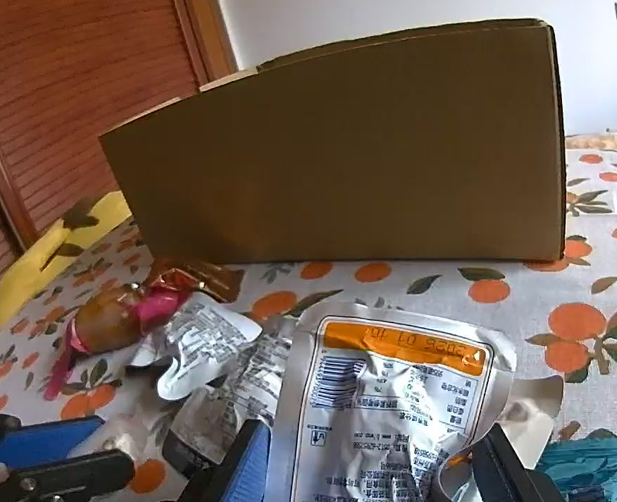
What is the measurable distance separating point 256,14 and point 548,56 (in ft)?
7.342

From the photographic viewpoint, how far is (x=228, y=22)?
82.82 inches

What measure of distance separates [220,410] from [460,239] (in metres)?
0.148

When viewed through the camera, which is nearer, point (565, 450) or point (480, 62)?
point (565, 450)

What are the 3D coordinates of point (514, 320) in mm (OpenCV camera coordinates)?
(92, 30, 177)

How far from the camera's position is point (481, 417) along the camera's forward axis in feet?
0.332

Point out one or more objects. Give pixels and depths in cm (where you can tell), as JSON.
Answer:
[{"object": "wooden door", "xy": [30, 61]}, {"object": "teal wrapper", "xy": [594, 470], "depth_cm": 9.7}, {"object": "orange strip", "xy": [403, 345], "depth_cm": 11.7}]

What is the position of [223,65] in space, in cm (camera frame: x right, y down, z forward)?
(-45.9, -96.4, 208.8)

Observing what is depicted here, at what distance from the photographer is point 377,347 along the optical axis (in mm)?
118

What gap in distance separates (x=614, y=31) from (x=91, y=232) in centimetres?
200.9

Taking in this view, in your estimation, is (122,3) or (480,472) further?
(122,3)

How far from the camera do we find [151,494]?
0.496 ft

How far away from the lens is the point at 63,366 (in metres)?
0.265

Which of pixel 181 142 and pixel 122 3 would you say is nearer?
pixel 181 142

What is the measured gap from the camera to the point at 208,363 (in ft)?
0.660

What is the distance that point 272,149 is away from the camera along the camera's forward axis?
0.784ft

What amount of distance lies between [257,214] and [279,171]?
3.8 cm

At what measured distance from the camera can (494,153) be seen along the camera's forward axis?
0.617 ft
